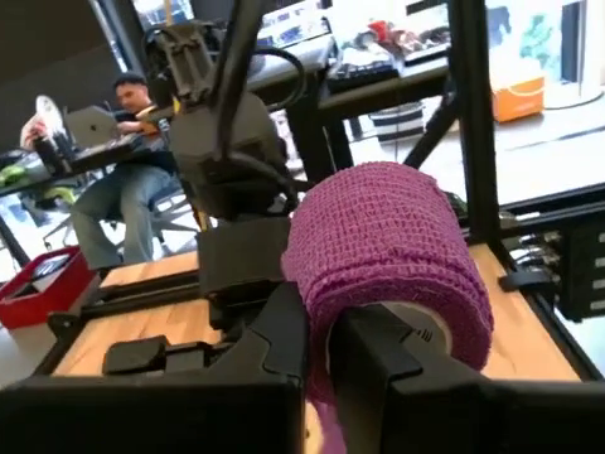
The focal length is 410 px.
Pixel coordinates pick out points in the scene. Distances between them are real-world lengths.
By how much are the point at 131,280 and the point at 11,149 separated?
3105 mm

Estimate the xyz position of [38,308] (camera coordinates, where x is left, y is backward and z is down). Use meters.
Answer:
(1.466, -2.136, 0.452)

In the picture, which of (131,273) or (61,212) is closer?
(131,273)

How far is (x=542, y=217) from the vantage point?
2.063 ft

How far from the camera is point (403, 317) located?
0.09 m

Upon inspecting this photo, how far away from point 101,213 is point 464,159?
2.17 meters

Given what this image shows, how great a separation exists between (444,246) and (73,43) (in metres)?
3.48

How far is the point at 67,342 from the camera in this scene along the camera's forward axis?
69.9 cm

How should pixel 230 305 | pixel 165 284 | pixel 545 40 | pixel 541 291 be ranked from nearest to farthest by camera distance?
pixel 230 305
pixel 541 291
pixel 165 284
pixel 545 40

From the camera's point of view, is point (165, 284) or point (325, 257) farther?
point (165, 284)

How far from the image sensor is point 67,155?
1.94 metres

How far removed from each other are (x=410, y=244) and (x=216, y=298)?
144 millimetres

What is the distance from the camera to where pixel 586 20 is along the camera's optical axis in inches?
104.18

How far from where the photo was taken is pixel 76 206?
2254 millimetres

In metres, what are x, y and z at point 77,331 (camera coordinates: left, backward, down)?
(0.422, -0.728, 0.195)

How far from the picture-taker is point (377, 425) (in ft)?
0.20

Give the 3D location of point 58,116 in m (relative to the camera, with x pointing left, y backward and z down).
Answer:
(1.779, -2.830, -0.805)

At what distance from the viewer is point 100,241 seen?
2260 mm

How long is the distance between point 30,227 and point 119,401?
148.49 inches

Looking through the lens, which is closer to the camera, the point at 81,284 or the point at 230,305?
the point at 230,305

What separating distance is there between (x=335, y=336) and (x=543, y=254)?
0.67m

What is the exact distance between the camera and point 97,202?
7.390 feet

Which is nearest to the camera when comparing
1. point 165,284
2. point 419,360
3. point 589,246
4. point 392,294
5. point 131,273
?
point 419,360
